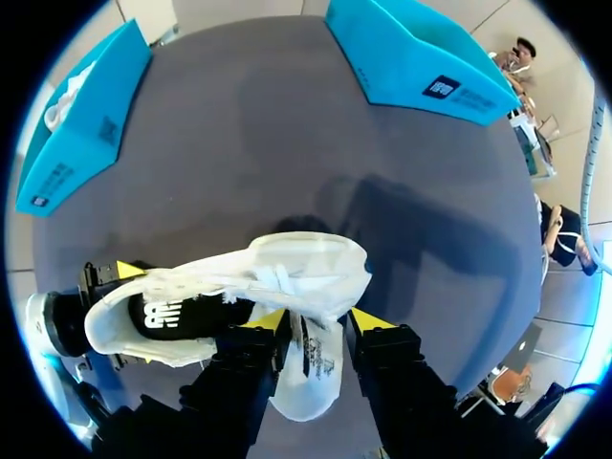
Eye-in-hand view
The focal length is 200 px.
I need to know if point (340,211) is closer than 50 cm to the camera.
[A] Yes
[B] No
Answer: [A]
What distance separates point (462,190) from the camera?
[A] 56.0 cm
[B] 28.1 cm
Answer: [B]
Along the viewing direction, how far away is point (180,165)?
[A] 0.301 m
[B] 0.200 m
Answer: [B]
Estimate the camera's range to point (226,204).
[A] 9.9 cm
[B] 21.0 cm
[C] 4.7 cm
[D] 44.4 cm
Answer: [B]
